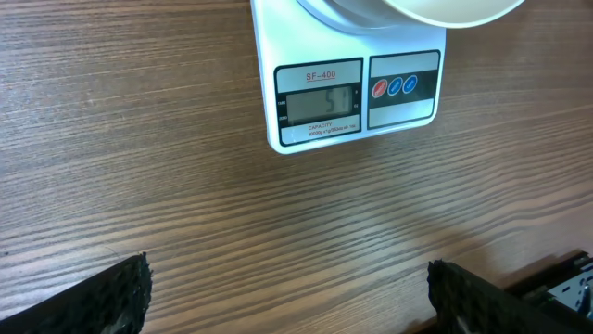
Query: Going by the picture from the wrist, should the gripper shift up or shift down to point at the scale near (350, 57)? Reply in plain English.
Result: Direction: up.
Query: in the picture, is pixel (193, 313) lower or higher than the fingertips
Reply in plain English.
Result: In the picture, pixel (193, 313) appears lower than the fingertips.
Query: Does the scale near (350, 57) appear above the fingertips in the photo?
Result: Yes.
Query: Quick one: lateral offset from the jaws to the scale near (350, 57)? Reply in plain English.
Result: From here, 3.8cm to the right.
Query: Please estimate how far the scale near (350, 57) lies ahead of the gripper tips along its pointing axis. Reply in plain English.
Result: 15.2cm forward.
